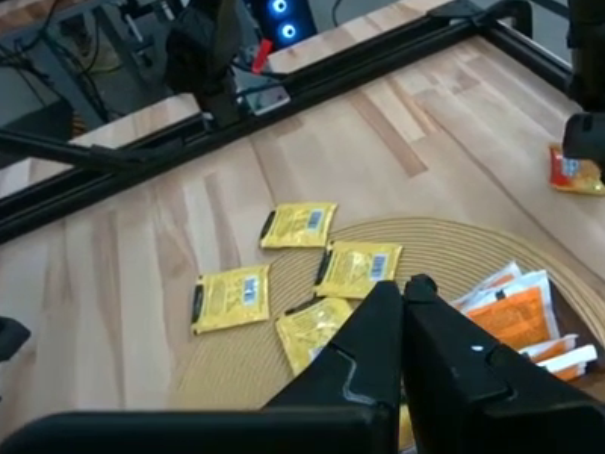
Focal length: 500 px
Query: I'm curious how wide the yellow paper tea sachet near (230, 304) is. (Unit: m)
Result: 0.074 metres or so.
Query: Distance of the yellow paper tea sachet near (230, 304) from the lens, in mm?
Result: It's about 463 millimetres away.
